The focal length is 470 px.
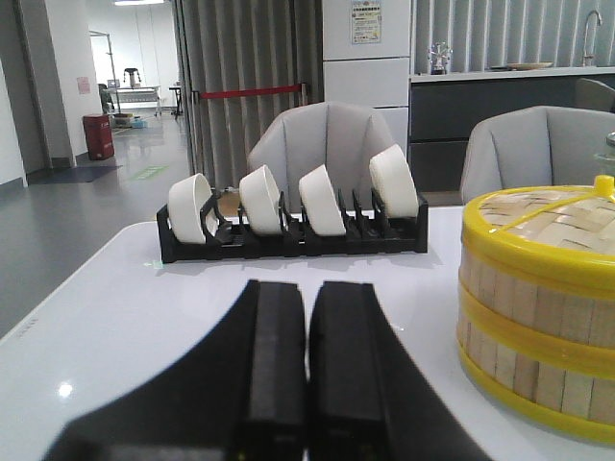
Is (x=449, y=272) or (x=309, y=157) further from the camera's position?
(x=309, y=157)

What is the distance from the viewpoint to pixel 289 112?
158.9cm

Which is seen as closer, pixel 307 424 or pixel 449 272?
pixel 307 424

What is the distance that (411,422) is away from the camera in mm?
73

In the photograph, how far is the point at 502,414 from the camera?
0.385m

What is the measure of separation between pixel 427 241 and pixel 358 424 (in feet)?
2.180

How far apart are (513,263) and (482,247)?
0.108ft

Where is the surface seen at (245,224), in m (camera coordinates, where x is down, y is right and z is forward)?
(0.025, -0.104, 0.778)

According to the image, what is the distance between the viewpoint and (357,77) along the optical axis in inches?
126.63

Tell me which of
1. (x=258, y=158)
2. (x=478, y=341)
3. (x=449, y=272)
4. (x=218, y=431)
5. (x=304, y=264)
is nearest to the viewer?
(x=218, y=431)

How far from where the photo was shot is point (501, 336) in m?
0.383

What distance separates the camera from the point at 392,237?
2.351 feet

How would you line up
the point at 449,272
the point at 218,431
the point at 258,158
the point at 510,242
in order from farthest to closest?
the point at 258,158 → the point at 449,272 → the point at 510,242 → the point at 218,431

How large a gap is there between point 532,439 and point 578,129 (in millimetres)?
897

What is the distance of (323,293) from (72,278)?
2.194 feet

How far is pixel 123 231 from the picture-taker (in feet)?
2.865

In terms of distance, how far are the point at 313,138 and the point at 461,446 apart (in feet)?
5.008

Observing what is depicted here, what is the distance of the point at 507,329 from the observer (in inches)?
14.80

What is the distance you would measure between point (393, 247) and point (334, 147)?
0.885 meters

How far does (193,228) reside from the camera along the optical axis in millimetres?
704

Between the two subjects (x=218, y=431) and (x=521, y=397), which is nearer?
(x=218, y=431)

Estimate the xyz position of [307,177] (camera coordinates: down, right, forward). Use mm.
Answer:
(-50, -1, 732)

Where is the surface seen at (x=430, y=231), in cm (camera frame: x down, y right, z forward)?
(3.9, 21.0, 80.9)
